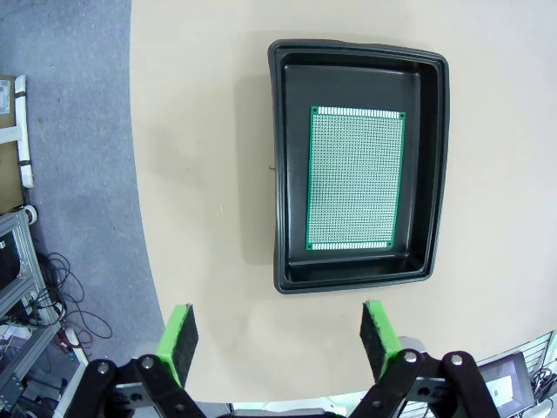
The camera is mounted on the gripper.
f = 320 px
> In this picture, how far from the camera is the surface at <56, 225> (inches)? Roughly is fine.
44 inches
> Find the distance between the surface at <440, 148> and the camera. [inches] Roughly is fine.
9 inches
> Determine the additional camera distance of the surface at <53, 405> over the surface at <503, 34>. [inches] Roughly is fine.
48 inches
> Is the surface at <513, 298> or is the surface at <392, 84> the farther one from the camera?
The surface at <513, 298>
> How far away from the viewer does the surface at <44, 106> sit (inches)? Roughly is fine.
37 inches
